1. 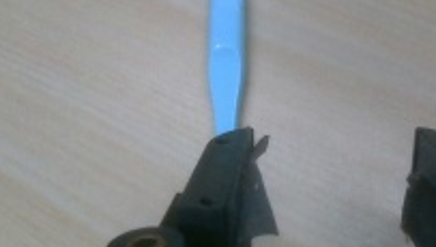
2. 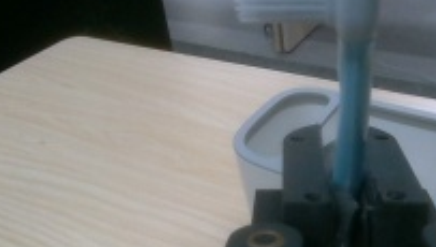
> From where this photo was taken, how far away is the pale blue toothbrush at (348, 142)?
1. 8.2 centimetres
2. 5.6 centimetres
1. 8.2 centimetres
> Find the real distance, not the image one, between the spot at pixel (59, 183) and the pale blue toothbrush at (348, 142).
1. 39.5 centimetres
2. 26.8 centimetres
1. 39.5 centimetres
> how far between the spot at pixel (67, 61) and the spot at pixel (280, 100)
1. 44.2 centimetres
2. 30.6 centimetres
1. 44.2 centimetres
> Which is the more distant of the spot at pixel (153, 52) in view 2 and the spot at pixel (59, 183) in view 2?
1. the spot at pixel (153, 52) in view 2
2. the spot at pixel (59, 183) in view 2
1. the spot at pixel (153, 52) in view 2
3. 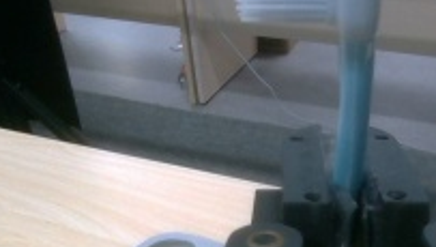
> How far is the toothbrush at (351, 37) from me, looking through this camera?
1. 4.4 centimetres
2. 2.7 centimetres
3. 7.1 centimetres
3. 7.1 centimetres
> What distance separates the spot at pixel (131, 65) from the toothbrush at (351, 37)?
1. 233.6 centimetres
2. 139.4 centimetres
1. 233.6 centimetres
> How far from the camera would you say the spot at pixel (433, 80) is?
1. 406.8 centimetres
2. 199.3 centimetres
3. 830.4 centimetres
2. 199.3 centimetres
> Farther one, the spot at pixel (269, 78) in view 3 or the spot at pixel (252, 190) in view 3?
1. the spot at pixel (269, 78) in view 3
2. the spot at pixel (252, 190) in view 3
1. the spot at pixel (269, 78) in view 3
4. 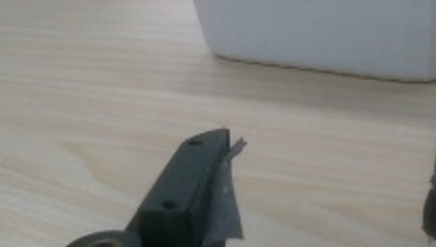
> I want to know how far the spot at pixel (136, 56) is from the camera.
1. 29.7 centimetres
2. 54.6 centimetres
1. 29.7 centimetres
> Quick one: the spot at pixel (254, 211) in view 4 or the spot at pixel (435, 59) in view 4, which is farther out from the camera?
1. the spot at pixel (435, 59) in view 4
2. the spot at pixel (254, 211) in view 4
1. the spot at pixel (435, 59) in view 4
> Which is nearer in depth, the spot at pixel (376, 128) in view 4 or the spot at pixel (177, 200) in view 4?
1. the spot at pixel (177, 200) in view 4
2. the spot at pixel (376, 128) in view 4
1. the spot at pixel (177, 200) in view 4
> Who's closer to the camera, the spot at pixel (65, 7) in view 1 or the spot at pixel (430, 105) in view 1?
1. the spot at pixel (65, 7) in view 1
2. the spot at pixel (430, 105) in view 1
2. the spot at pixel (430, 105) in view 1
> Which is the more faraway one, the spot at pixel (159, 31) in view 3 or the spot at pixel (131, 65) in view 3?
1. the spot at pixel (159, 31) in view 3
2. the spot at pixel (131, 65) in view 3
1. the spot at pixel (159, 31) in view 3
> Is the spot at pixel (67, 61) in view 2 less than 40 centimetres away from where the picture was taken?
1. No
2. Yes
1. No
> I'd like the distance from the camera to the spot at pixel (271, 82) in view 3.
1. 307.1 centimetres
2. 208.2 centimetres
2. 208.2 centimetres
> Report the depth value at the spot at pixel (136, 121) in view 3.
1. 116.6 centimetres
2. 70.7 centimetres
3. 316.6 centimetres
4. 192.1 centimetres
4. 192.1 centimetres
